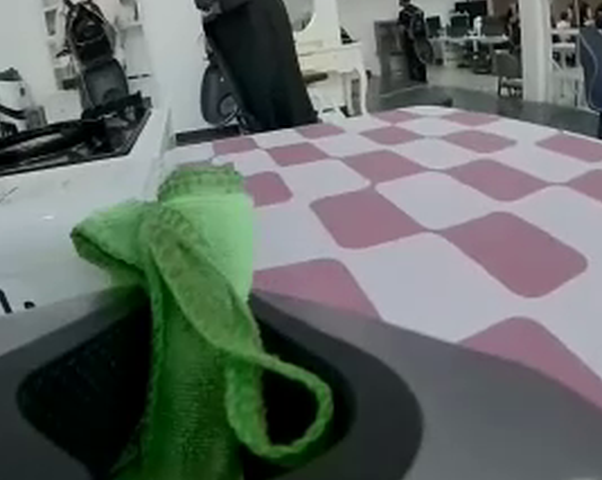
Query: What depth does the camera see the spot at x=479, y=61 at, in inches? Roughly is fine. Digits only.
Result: 219
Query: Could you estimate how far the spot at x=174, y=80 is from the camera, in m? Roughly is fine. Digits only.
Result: 2.79
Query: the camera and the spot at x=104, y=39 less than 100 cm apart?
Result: no
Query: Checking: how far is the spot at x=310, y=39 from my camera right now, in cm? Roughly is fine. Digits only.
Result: 309
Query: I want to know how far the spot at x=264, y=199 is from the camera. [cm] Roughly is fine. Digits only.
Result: 32
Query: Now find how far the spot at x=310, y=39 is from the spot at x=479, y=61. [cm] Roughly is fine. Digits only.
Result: 415
